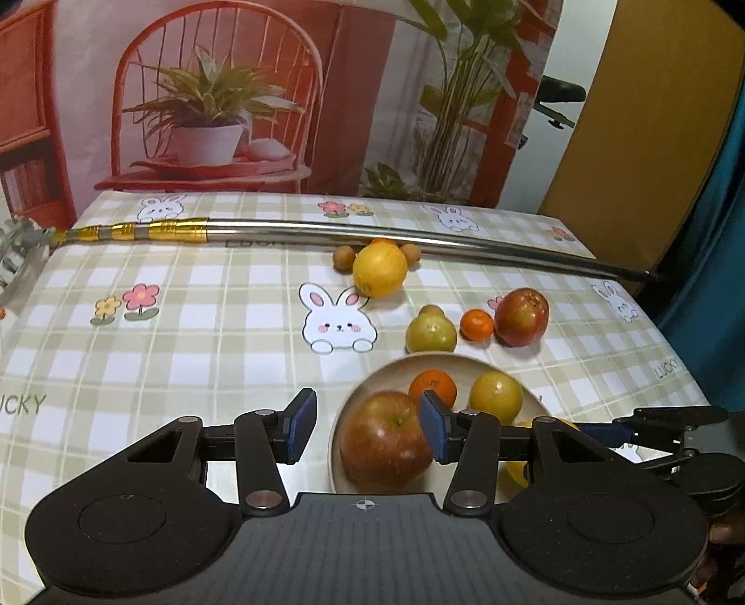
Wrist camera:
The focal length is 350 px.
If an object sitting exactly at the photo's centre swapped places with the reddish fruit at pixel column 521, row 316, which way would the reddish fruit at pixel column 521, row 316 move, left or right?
Left.
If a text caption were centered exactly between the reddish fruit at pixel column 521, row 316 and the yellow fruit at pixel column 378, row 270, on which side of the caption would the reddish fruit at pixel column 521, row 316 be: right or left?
Right.
